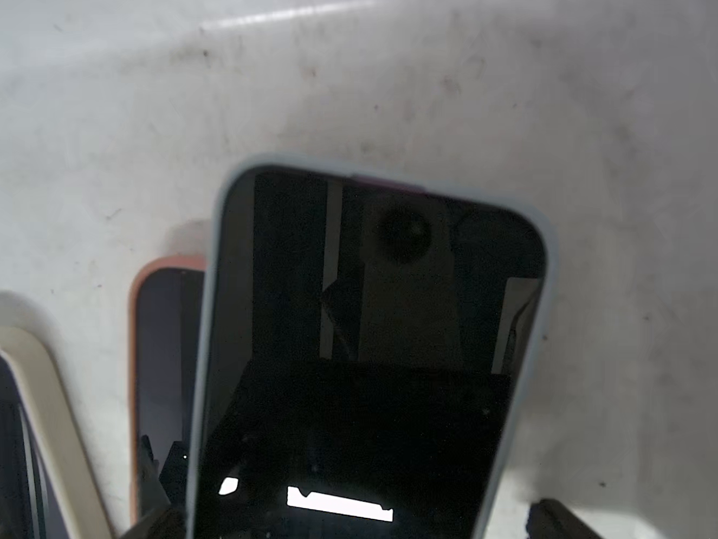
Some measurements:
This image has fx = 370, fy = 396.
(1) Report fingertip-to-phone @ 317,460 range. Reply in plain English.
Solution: The separation between the fingertips and the phone @ 317,460 measures 2.0 cm.
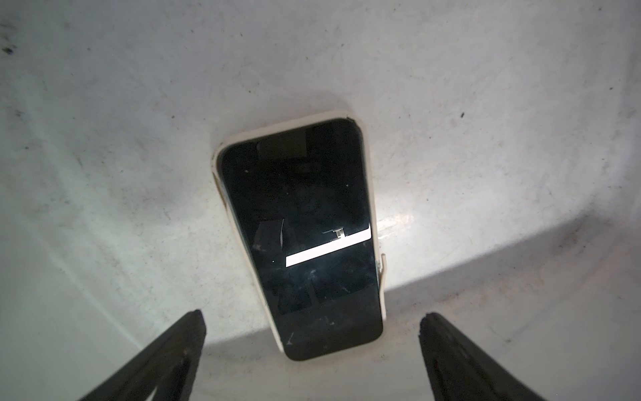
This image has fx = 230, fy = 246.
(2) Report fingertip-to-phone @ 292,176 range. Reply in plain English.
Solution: The separation between the fingertips and the phone measures 6.7 cm.
